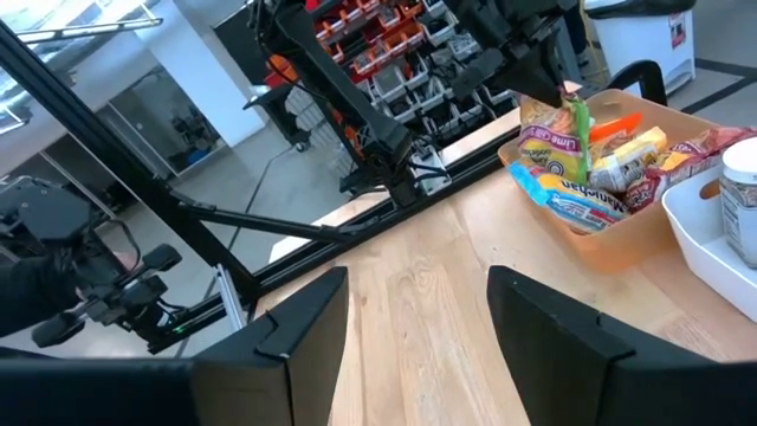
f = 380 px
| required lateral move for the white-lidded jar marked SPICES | Right |
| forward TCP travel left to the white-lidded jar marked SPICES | 19.5 cm |
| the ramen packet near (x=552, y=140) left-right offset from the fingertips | Right 19.0 cm |
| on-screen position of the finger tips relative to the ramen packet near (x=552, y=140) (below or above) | Below |
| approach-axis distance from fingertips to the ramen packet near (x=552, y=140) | 35.0 cm |
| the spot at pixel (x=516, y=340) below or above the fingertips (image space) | Below |
